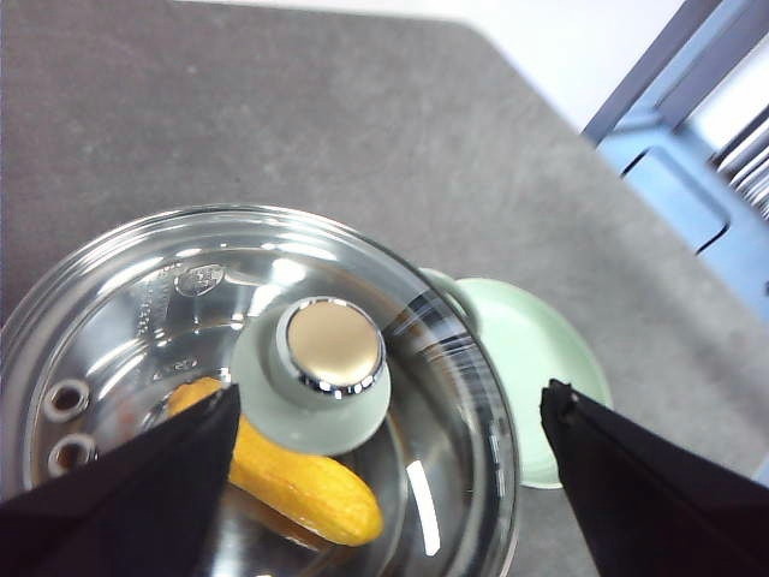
The off-center distance of the lid located at (228, 293) from the gripper centerline is 3.8 inches to the left.
For the fingertips to be even with the lid located at (228, 293), the arm must advance 7.7 inches.
